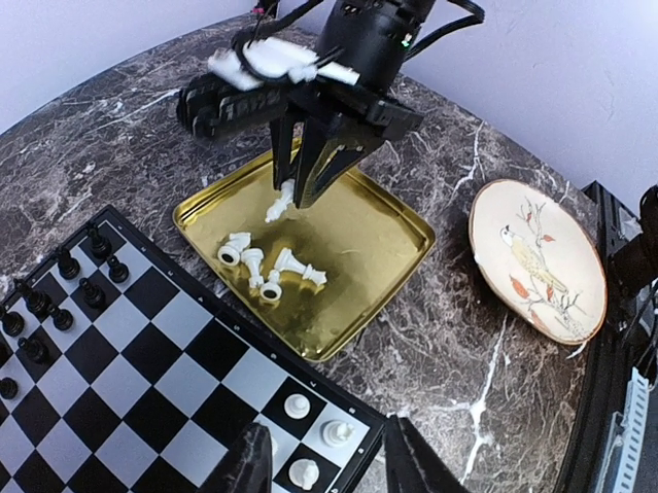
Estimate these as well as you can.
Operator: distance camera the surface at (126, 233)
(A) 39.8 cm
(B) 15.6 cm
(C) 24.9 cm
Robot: C
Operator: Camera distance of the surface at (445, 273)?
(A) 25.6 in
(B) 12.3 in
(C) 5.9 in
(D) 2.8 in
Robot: B
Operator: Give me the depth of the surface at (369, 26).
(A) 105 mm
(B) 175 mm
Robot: B
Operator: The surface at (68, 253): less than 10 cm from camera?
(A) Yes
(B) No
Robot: B
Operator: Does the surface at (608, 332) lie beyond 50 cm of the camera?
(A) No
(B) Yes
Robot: A
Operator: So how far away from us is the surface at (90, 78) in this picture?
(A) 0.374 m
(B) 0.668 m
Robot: A
